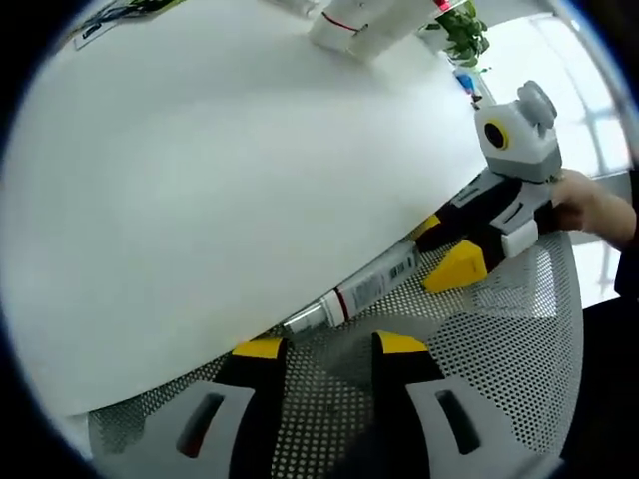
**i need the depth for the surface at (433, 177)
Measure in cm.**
21.4

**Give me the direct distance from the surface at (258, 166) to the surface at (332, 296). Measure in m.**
0.085

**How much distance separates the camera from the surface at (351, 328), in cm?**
12.7

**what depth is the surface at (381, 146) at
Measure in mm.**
164

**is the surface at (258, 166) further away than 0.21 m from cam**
no

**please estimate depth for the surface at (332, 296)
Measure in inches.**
4.8

